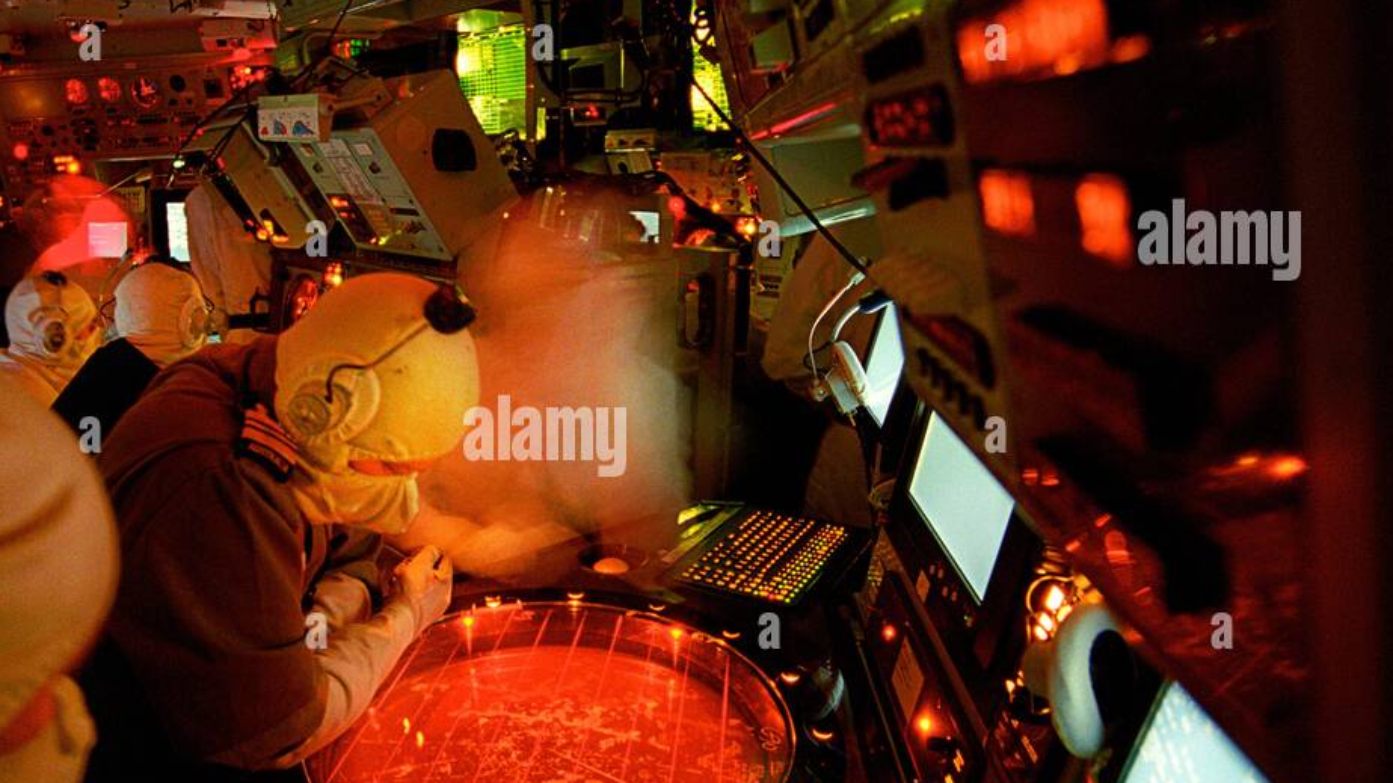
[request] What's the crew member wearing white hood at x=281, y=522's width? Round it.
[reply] ~49 centimeters
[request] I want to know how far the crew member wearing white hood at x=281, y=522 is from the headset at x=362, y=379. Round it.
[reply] ~23 centimeters
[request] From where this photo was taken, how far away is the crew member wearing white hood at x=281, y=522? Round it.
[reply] ~142 centimeters
